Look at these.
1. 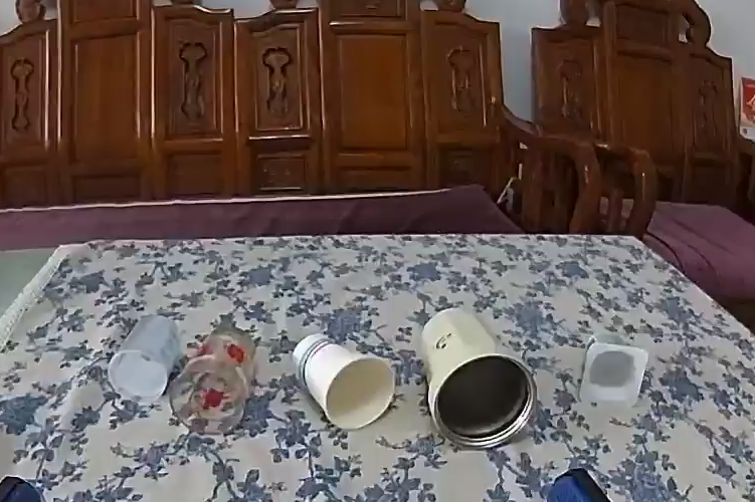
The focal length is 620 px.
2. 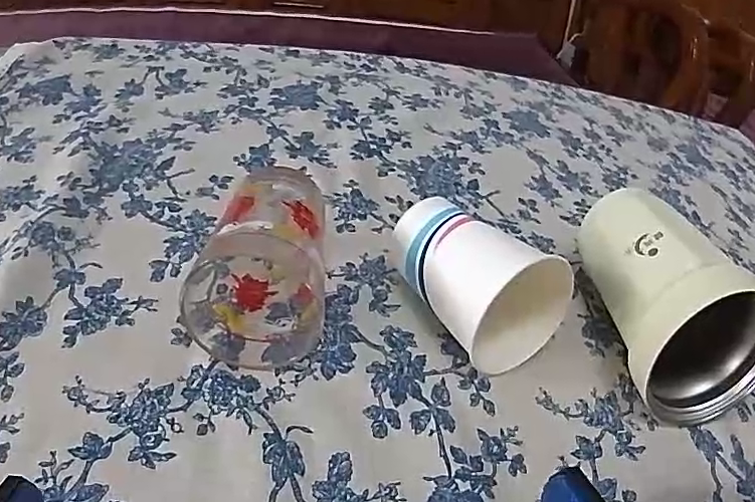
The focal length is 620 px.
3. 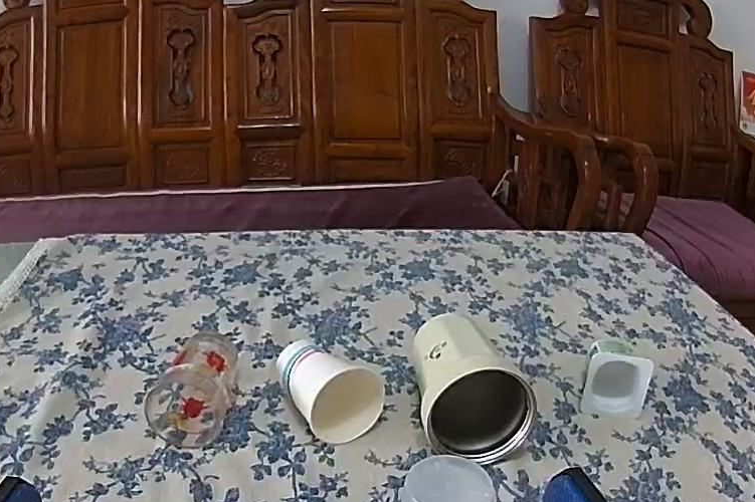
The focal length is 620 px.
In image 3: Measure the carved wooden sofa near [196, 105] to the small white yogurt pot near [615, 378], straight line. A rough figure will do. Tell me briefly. Straight line: 126 cm.
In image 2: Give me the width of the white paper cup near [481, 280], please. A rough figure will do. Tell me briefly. Something like 6 cm.
